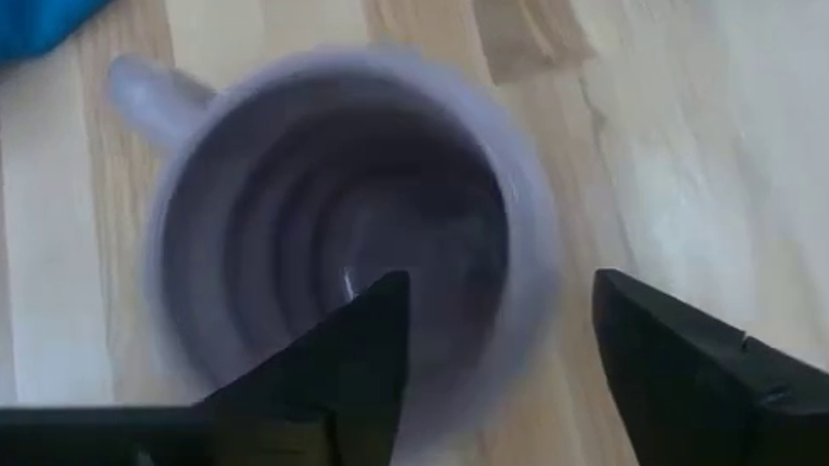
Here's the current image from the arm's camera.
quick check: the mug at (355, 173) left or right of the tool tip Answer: Hmm, left.
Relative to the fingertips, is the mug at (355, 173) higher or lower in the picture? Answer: In the picture, the mug at (355, 173) appears higher than the fingertips.
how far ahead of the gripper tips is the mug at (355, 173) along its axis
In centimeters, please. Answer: Close to 6.7 cm.
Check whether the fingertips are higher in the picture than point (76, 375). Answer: Yes.
